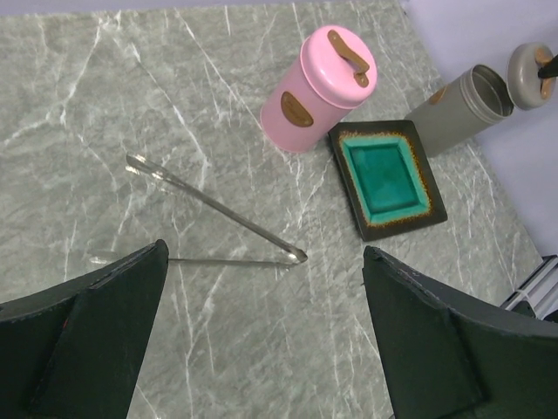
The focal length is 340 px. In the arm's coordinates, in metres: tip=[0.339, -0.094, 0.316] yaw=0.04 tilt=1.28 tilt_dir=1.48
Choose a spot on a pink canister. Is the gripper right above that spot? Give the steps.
Pink canister: at (332, 78)
Going straight down, the gripper lands at: (171, 310)
Offset right in the picture ~ 0.133 m
Offset up in the picture ~ 0.262 m
Picture right, in the arm's axes = (cos(yaw), sin(yaw)) = (cos(0.04), sin(0.04)) = (0.999, 0.040)
Picture up, in the arm's axes = (-sin(yaw), cos(yaw)) = (-0.040, 0.999)
Move = offset right * picture right + offset up * picture up = 0.133 * (0.999, 0.040) + 0.262 * (-0.040, 0.999) = (0.122, 0.267) m
New position = tip + move = (0.339, -0.094) + (0.122, 0.267) = (0.461, 0.173) m
Length of the move = sqrt(0.122**2 + 0.267**2) = 0.294 m
Lined up (within 0.02 m)? 0.294 >= 0.02, so no
